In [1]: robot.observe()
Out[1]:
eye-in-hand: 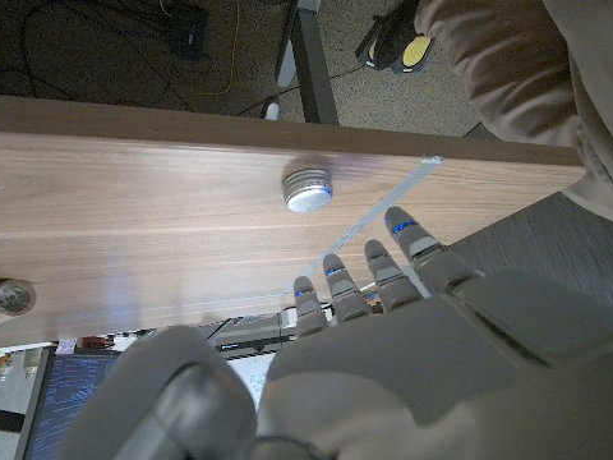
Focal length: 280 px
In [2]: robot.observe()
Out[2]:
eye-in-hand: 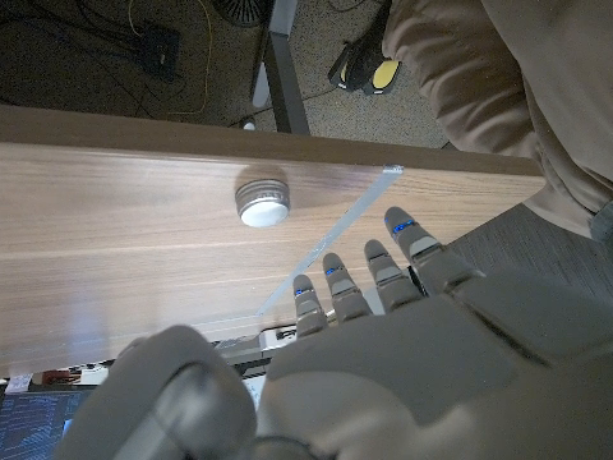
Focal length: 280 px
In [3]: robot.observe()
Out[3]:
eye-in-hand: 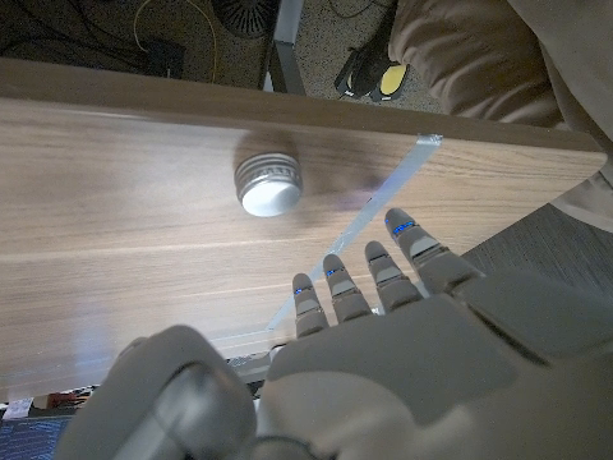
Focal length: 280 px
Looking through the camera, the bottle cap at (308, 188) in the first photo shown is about 20.7 cm away.
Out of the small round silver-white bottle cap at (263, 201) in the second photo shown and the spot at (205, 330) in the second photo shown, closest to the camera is the small round silver-white bottle cap at (263, 201) in the second photo shown.
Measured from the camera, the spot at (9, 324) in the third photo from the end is 45.2 cm away.
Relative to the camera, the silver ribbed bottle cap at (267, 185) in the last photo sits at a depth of 15.3 cm.
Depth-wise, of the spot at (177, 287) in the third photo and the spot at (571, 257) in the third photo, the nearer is the spot at (177, 287) in the third photo.
